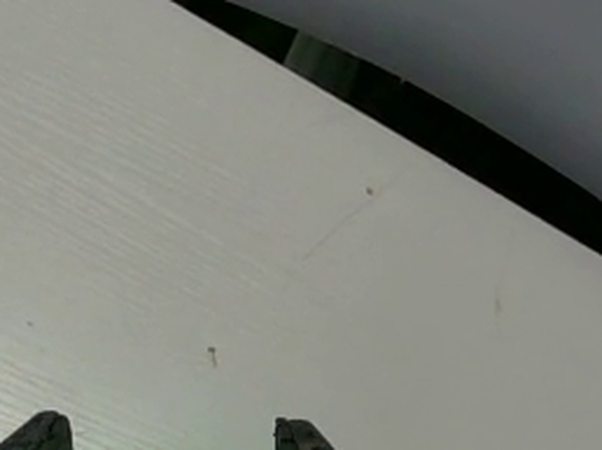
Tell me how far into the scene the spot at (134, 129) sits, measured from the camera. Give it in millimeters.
About 471 millimeters from the camera.
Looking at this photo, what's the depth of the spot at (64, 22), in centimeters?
That's 47.5 centimeters.
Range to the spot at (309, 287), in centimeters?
It's 48.2 centimeters away.
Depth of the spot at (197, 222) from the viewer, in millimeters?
467 millimeters or so.
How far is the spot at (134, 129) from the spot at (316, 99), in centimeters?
Approximately 10.9 centimeters.
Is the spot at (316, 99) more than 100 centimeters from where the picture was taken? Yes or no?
No
